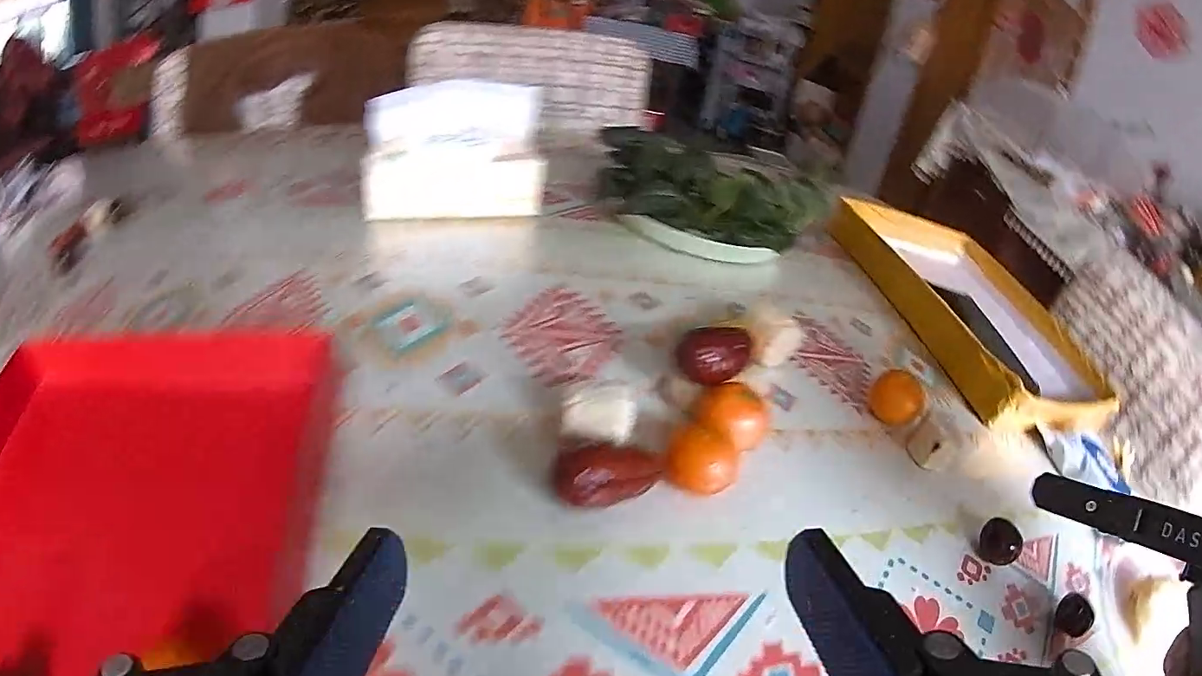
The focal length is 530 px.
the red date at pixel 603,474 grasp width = 27 millimetres.
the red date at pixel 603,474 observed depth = 211 millimetres.
